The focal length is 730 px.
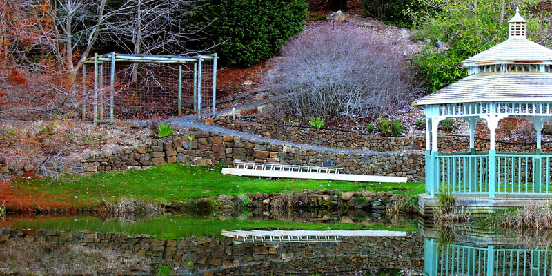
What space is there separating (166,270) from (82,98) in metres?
6.73

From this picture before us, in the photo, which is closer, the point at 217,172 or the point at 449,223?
the point at 449,223

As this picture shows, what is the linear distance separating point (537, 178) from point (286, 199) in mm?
6750

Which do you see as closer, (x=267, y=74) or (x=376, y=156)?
(x=376, y=156)

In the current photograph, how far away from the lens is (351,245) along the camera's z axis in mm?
15758

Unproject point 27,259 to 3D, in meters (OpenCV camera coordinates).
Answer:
(-4.61, 2.25, 13.65)

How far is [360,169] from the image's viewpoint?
23938 millimetres

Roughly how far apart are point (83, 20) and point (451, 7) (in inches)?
597

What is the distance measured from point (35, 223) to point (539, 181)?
40.9ft

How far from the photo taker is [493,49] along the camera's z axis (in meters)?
19.7

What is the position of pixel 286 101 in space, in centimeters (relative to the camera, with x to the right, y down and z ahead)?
(38, -141, 2800)

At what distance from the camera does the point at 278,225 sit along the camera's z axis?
18.2 metres

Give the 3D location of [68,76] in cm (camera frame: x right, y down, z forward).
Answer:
(-537, -158, 1903)

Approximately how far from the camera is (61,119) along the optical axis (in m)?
22.8

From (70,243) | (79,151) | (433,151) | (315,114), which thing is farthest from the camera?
(315,114)

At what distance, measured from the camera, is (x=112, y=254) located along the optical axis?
1437 cm

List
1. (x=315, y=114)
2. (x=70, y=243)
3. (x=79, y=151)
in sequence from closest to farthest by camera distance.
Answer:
(x=70, y=243) → (x=79, y=151) → (x=315, y=114)

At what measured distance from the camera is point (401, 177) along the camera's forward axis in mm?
22844

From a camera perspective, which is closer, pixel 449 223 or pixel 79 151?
pixel 449 223

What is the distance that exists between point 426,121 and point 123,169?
31.0 feet

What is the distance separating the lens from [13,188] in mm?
20047

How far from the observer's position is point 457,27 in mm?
28516

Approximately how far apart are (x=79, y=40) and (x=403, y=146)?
43.2ft
